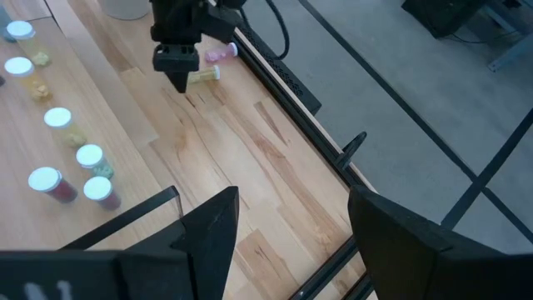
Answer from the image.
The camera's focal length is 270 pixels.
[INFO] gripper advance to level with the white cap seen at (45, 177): 15.9 cm
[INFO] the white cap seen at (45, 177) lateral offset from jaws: Left by 25.1 cm
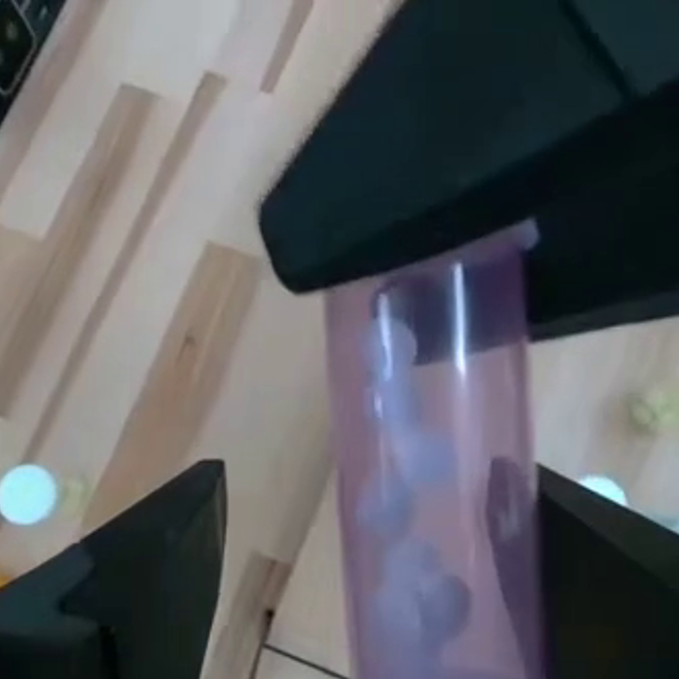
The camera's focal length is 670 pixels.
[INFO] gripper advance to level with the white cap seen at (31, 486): 16.4 cm
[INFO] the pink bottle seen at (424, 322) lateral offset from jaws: Right by 0.3 cm
